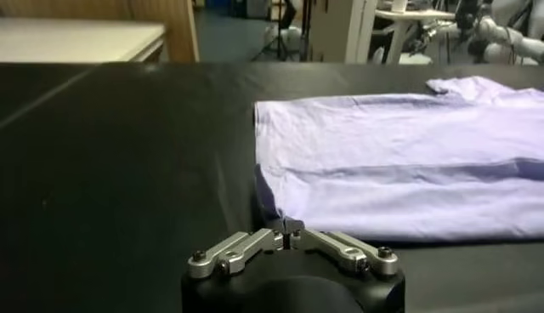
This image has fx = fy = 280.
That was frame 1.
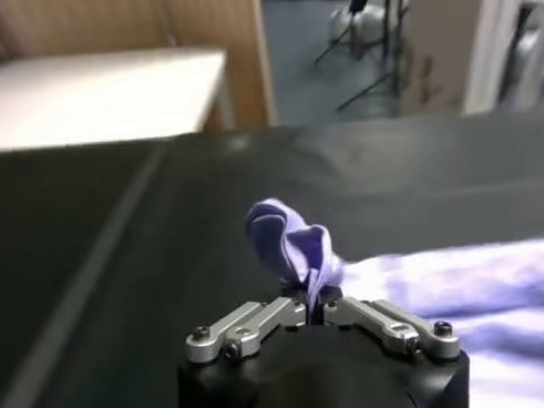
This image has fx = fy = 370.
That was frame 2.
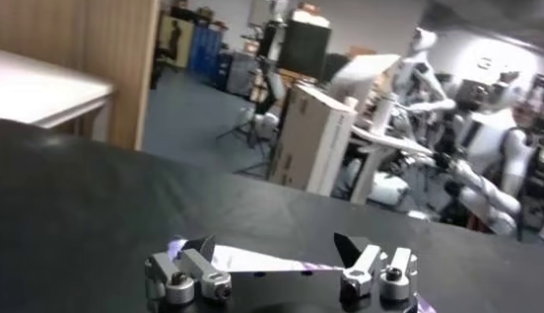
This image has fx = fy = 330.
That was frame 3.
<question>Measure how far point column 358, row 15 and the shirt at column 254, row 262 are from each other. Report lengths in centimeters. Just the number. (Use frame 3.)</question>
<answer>702.4</answer>
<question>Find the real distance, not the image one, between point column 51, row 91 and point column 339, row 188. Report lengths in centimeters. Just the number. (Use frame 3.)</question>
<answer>246.4</answer>
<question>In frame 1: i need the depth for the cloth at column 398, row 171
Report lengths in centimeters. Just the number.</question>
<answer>29.9</answer>
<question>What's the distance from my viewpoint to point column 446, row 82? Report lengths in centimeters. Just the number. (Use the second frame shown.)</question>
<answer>137.8</answer>
